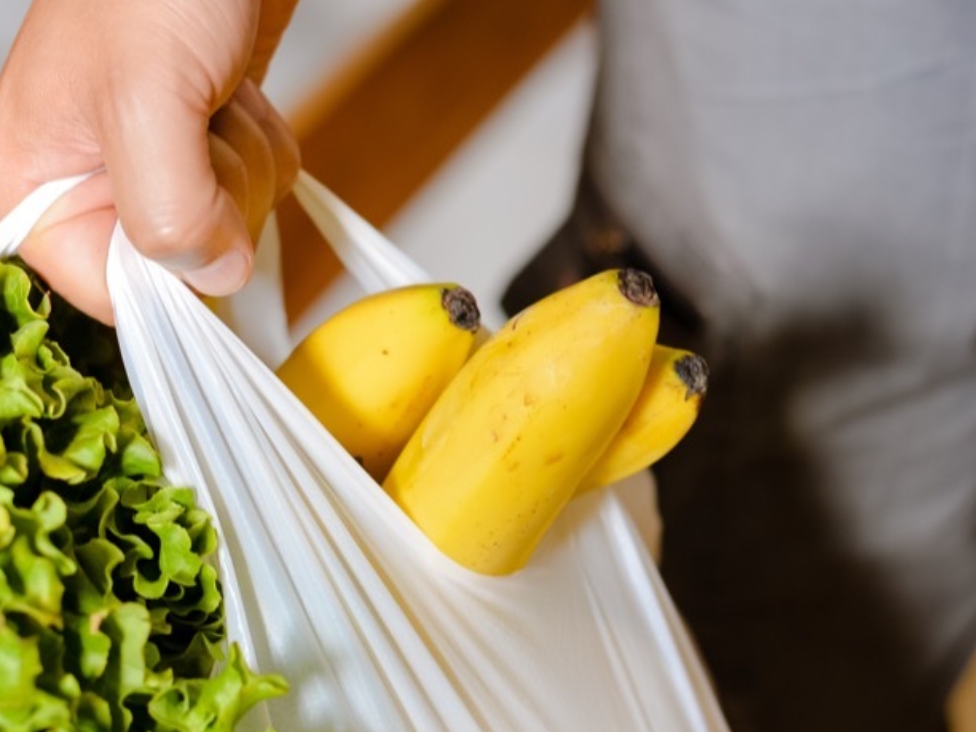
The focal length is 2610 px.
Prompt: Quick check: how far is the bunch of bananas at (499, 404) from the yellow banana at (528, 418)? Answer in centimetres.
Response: Just about 0.9 centimetres.

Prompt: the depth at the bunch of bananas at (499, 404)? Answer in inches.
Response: Roughly 27.6 inches.

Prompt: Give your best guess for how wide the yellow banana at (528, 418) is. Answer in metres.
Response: Around 0.043 metres across.

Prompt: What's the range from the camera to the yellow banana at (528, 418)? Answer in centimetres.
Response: That's 69.7 centimetres.

